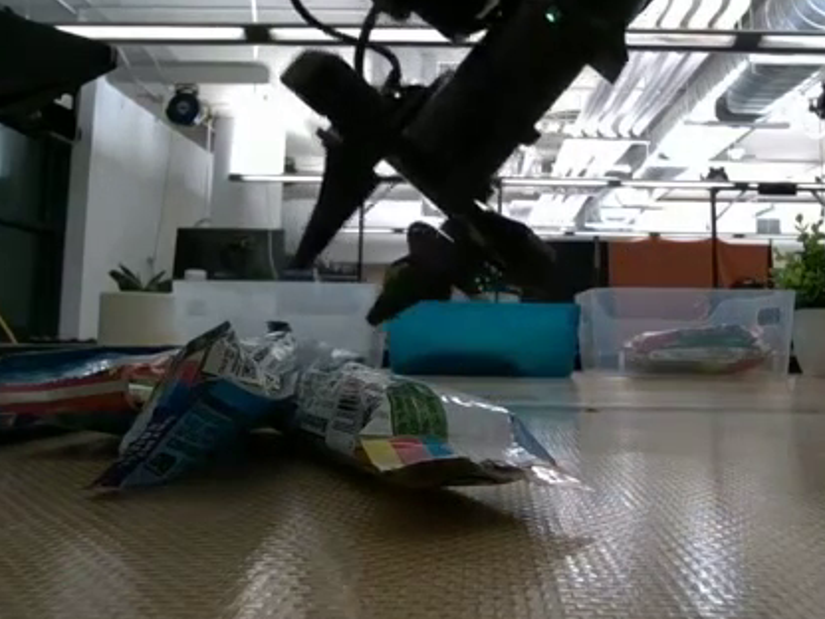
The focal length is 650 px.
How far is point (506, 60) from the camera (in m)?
0.346
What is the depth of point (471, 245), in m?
0.384
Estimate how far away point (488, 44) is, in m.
0.351
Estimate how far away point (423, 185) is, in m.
0.370
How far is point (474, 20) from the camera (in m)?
0.370
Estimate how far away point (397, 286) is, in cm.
38.5
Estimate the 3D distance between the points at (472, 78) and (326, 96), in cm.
8.4
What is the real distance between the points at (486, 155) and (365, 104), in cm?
7.4
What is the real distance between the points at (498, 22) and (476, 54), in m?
0.022
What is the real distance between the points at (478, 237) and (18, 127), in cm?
29.3
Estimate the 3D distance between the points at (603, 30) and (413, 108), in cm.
11.5
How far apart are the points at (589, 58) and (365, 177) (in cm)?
14.9
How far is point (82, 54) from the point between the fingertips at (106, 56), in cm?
1.1
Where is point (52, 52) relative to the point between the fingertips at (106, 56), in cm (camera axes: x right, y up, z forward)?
-2.2, -0.1, -1.0
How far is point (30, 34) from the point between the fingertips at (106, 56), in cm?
3.5
